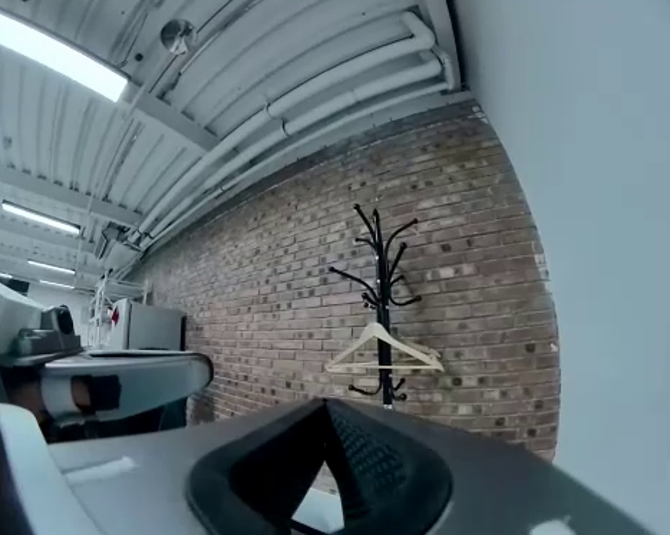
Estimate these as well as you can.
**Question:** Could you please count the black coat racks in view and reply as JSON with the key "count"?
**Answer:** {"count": 1}

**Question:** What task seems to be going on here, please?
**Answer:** The task seems to involve handling a clothes hanger at a coat rack, though no item is visibly being gripped.

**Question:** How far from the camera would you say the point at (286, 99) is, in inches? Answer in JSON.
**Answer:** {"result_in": 41.1}

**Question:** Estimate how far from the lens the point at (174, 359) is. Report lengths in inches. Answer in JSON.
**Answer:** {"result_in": 4.1}

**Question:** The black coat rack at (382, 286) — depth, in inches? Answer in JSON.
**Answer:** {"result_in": 30.2}

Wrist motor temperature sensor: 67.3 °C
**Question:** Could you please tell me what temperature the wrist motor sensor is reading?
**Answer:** The wrist motor temperature sensor is reading 67.3 °C.

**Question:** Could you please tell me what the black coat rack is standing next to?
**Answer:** The black coat rack is standing next to a brick wall.

